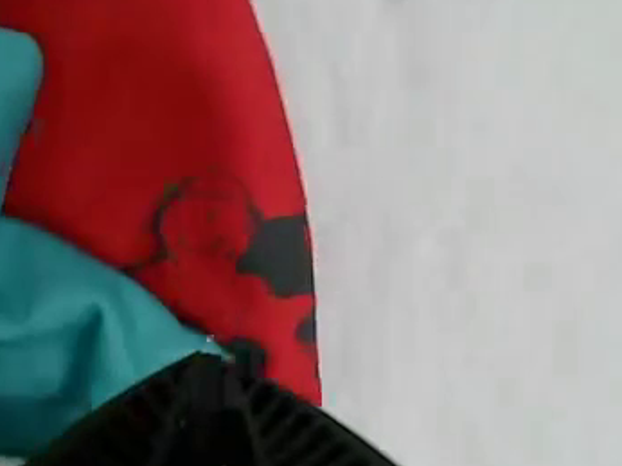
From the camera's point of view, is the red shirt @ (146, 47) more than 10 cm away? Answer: yes
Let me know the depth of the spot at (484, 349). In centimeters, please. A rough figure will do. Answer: 23 cm
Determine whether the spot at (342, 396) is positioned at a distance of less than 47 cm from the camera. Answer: yes
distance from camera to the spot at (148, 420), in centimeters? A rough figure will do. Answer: 11 cm
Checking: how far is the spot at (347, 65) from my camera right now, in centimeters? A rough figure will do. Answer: 21 cm
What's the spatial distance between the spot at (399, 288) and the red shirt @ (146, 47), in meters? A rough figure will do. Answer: 0.10 m
